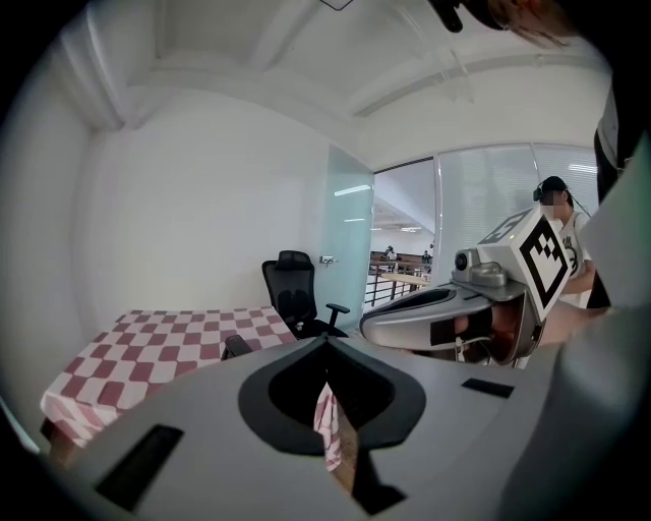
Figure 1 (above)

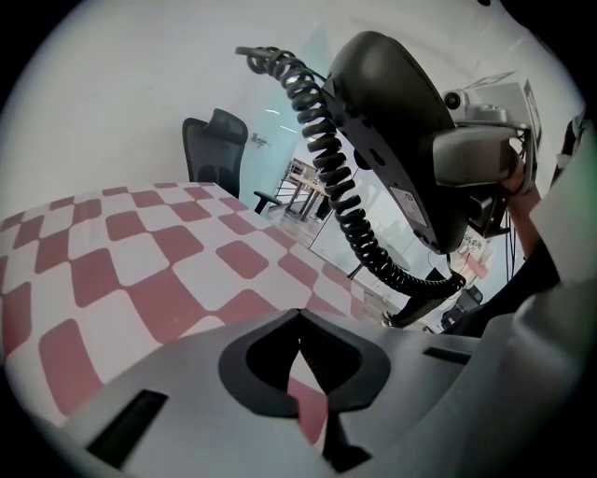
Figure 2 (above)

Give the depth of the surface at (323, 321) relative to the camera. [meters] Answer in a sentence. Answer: From the lens, the surface at (323, 321) is about 0.09 metres away.
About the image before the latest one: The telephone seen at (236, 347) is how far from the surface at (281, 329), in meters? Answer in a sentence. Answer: distance from the surface at (281, 329) to the telephone seen at (236, 347) is roughly 0.25 metres
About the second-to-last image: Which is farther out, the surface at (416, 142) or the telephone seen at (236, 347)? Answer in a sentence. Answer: Of the two, the surface at (416, 142) and the telephone seen at (236, 347), the farther is the surface at (416, 142).
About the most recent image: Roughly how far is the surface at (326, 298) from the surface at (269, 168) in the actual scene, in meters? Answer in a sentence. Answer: The surface at (326, 298) and the surface at (269, 168) are 1.62 metres apart.
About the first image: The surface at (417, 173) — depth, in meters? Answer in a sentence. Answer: The distance from the camera to the surface at (417, 173) is 1.70 metres.
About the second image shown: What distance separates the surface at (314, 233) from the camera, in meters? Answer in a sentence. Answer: The z-distance from the camera to the surface at (314, 233) is 2.73 metres.
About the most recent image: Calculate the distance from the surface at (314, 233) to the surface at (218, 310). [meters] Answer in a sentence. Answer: The distance of the surface at (314, 233) from the surface at (218, 310) is about 2.63 metres.
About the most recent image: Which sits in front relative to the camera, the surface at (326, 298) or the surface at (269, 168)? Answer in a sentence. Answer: For the surface at (326, 298) versus the surface at (269, 168), closer to the camera is the surface at (326, 298).
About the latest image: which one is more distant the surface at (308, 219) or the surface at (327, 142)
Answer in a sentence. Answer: Seen from the camera, of the surface at (308, 219) and the surface at (327, 142) the further one is the surface at (308, 219).
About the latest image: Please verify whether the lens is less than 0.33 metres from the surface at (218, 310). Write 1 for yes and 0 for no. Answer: 1
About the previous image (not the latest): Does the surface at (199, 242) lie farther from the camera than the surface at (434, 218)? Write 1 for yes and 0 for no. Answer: 0
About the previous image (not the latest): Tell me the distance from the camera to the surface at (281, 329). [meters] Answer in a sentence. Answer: Seen from the camera, the surface at (281, 329) lies at a depth of 0.62 metres.
